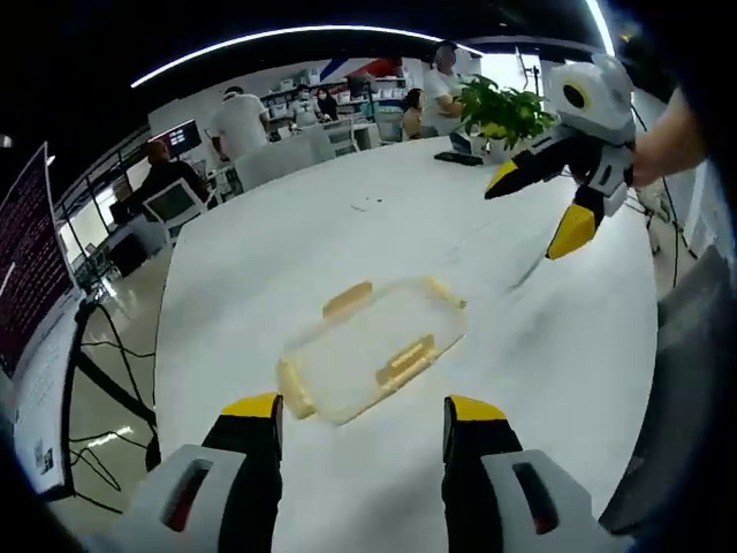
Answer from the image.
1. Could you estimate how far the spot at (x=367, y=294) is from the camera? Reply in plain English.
The depth of the spot at (x=367, y=294) is 0.268 m.
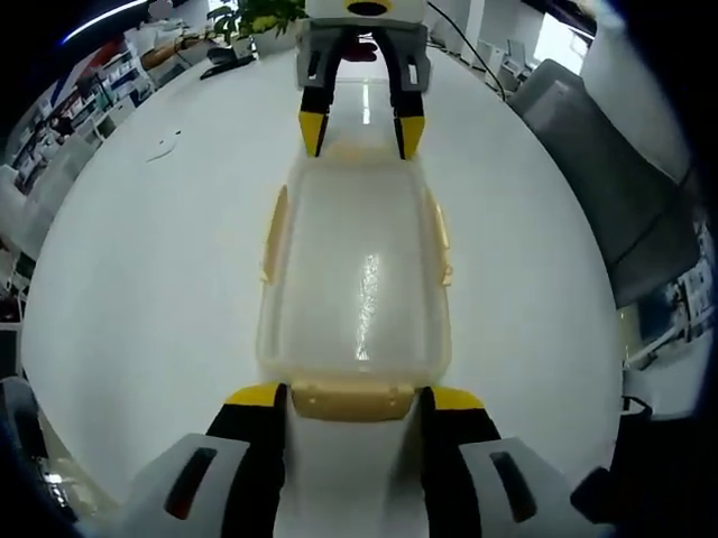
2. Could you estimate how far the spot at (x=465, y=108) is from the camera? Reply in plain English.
The depth of the spot at (x=465, y=108) is 0.264 m.
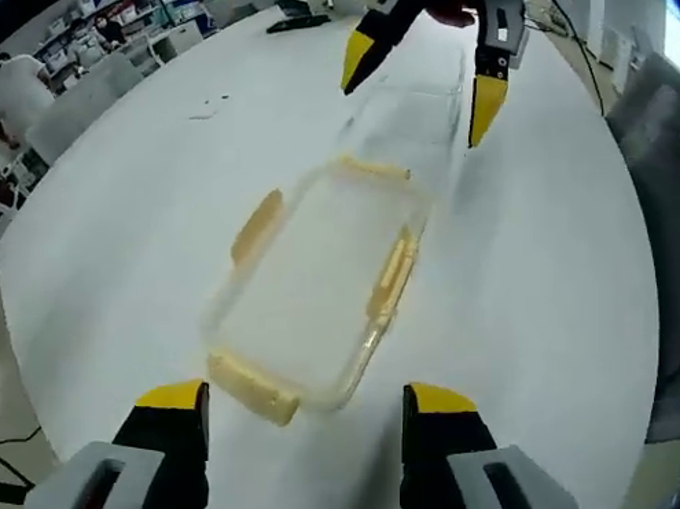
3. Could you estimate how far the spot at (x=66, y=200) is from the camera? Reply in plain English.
The depth of the spot at (x=66, y=200) is 0.340 m.
